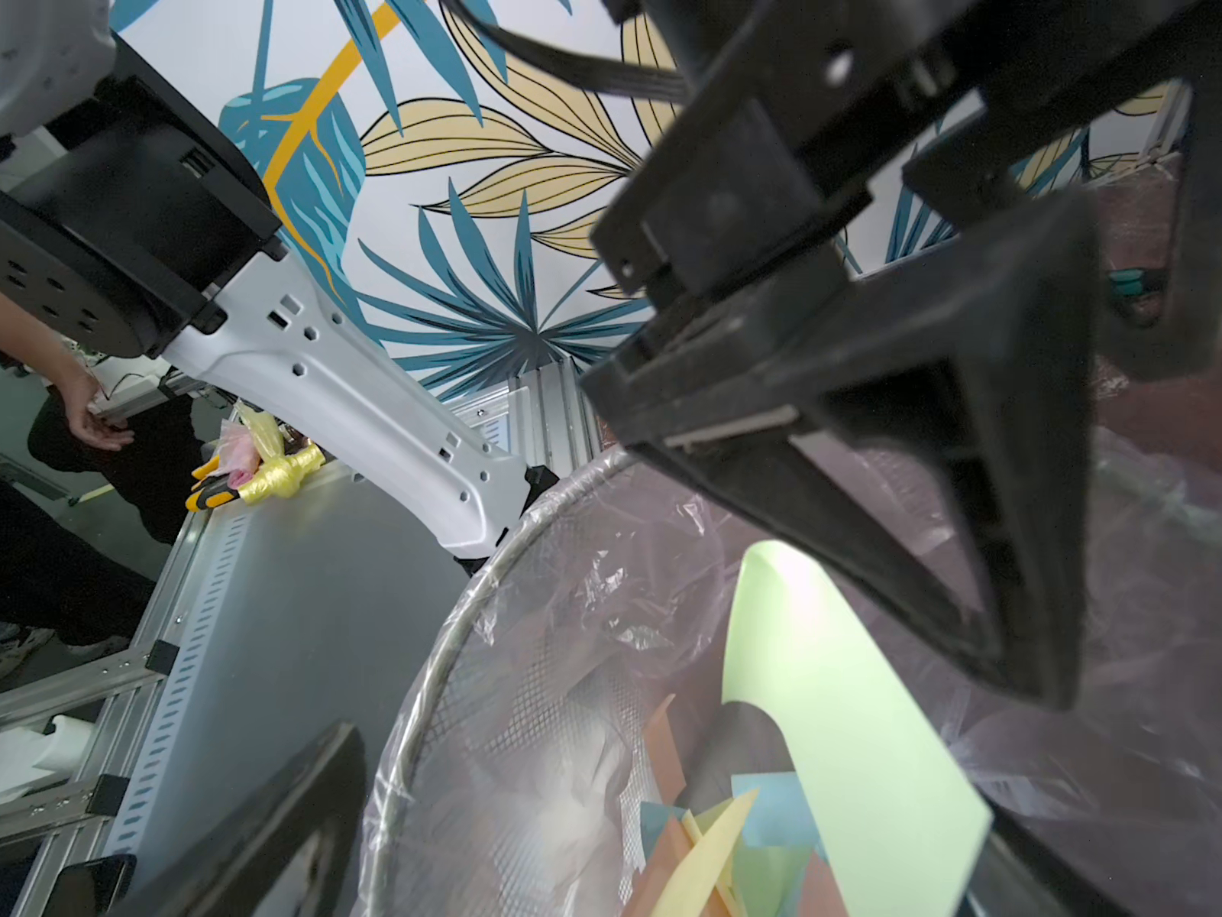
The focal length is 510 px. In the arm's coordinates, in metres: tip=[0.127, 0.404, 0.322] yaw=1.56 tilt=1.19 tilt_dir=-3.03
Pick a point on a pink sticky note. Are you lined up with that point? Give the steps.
Pink sticky note: at (660, 746)
Going straight down, the gripper lands at: (729, 851)
Gap right in the image: about -0.038 m
Gap up in the image: about 0.049 m
Image right, in the arm's axes = (cos(yaw), sin(yaw)) = (cos(1.56), sin(1.56)) = (0.011, 1.000)
Image up, in the arm's axes = (-sin(yaw), cos(yaw)) = (-1.000, 0.011)
Move = gap right * image right + gap up * image up = -0.038 * (0.011, 1.000) + 0.049 * (-1.000, 0.011) = (-0.049, -0.037) m
Target = tip + move = (0.127, 0.404) + (-0.049, -0.037) = (0.078, 0.367) m
Distance to move = sqrt((-0.049)^2 + (-0.037)^2) = 0.061 m
Lined up (within 0.02 m)? 0.061 >= 0.02, so no
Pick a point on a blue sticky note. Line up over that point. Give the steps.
Blue sticky note: at (777, 826)
Going straight down, the gripper lands at: (729, 851)
Gap right in the image: about 0.021 m
Gap up in the image: about 0.012 m
Image right, in the arm's axes = (cos(yaw), sin(yaw)) = (cos(1.56), sin(1.56)) = (0.011, 1.000)
Image up, in the arm's axes = (-sin(yaw), cos(yaw)) = (-1.000, 0.011)
Move = gap right * image right + gap up * image up = 0.021 * (0.011, 1.000) + 0.012 * (-1.000, 0.011) = (-0.012, 0.021) m
Target = tip + move = (0.127, 0.404) + (-0.012, 0.021) = (0.115, 0.425) m
Distance to move = sqrt((-0.012)^2 + 0.021^2) = 0.024 m
Lined up to begin with (within 0.02 m)? 0.024 >= 0.02, so no
